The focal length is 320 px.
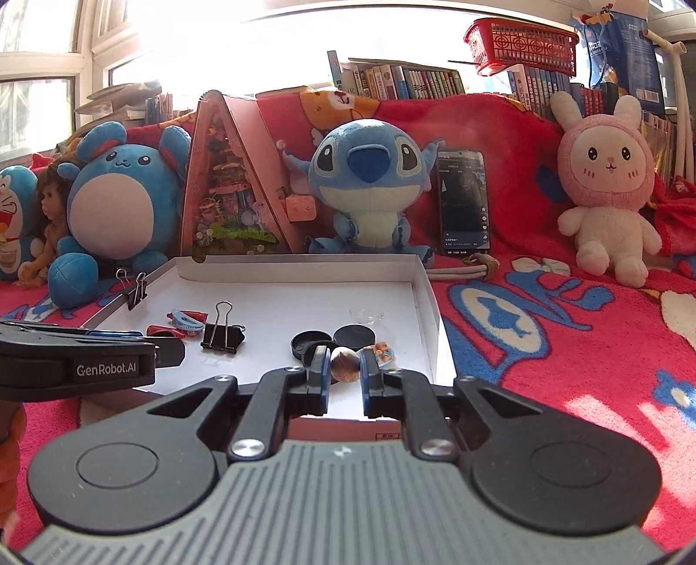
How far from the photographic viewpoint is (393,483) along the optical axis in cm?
4.7

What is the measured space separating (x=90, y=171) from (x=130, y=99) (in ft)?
0.714

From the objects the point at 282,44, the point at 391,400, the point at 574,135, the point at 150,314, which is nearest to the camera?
the point at 391,400

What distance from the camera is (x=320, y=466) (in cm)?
5.1

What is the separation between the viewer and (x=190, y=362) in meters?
0.234

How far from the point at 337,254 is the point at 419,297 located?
103mm

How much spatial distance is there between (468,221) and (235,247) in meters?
0.327

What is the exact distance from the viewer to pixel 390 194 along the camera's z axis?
0.367 m

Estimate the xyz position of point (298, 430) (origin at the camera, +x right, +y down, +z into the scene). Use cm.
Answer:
(-2.4, 7.9, 15.3)

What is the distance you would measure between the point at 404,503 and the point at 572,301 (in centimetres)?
34.9

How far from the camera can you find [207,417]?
0.213ft

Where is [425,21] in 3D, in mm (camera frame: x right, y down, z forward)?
(173, -547, 518)

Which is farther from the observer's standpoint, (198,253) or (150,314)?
(198,253)

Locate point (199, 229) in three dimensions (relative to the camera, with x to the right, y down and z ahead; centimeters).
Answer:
(-20.4, -6.7, 42.1)

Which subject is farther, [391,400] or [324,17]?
[324,17]

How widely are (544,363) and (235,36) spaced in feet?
2.819

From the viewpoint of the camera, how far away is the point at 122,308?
276 mm

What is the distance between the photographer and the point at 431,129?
44.0 centimetres

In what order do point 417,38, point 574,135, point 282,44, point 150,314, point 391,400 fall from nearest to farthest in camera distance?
point 391,400 → point 150,314 → point 574,135 → point 417,38 → point 282,44

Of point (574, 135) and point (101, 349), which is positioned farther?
point (574, 135)

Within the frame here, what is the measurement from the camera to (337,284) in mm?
353

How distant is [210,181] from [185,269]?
0.413ft

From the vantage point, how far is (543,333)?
0.250 m
